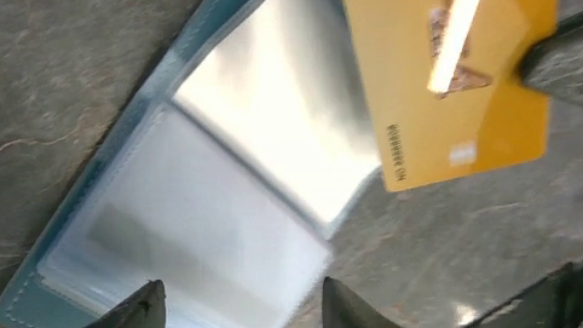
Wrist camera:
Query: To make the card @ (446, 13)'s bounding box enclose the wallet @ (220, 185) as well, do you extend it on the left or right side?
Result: Left.
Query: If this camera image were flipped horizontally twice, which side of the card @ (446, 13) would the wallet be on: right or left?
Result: Left.
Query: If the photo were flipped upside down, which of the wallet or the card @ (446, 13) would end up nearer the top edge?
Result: The wallet.
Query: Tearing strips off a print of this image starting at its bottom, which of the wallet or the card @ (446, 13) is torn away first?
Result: The wallet.
